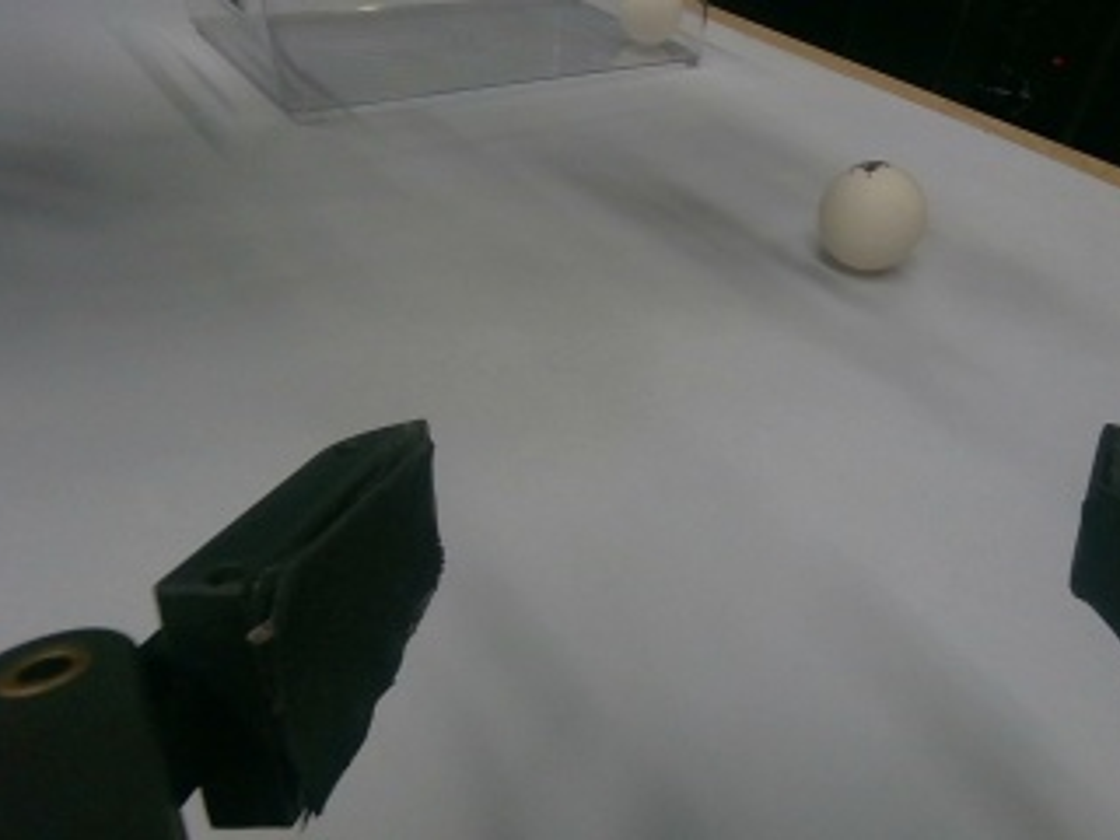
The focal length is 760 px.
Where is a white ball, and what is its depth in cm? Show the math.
Pixel: (873, 211)
Endpoints: (873, 162), (873, 271)
Span in pixels = 271 − 162 = 109 px
True span ≈ 3.8 cm
Depth = focal length × true span ÷ span in pixels = 760 × 3.8 ÷ 109 = 26.5 cm
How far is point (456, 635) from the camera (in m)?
0.158
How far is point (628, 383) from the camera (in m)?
0.228
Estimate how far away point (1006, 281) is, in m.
0.302
